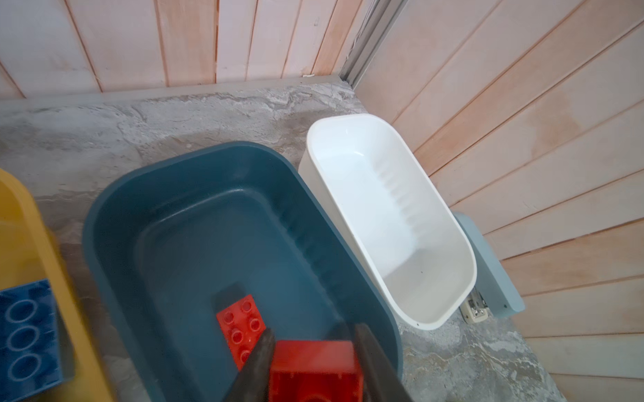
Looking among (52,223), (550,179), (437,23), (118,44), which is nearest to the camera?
(52,223)

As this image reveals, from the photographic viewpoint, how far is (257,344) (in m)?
0.080

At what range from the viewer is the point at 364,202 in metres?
0.344

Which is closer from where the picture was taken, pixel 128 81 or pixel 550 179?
pixel 128 81

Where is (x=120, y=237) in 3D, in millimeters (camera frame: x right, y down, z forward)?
(-154, 26, 171)

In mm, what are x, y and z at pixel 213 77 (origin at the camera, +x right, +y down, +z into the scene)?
(-162, -172, 345)

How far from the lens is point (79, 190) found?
19.9 centimetres

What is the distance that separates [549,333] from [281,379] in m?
0.548

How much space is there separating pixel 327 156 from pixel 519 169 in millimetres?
300

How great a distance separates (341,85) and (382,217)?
26.4 centimetres

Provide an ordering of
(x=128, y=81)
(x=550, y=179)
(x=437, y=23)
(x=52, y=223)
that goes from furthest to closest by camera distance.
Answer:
(x=437, y=23) → (x=550, y=179) → (x=128, y=81) → (x=52, y=223)

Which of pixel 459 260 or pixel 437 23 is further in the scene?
pixel 437 23

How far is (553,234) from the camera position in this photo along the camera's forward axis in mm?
365

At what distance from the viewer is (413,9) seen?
402mm

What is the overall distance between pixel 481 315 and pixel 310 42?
1.578ft

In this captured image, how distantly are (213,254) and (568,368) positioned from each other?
23.27 inches

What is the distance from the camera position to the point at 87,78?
0.836ft

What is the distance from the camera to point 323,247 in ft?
0.775

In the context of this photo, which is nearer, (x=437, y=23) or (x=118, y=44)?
(x=118, y=44)

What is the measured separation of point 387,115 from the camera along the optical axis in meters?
0.498

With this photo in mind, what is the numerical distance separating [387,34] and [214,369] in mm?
534

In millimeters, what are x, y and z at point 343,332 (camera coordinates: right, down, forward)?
(22, 130, 243)

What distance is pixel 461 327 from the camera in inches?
12.79
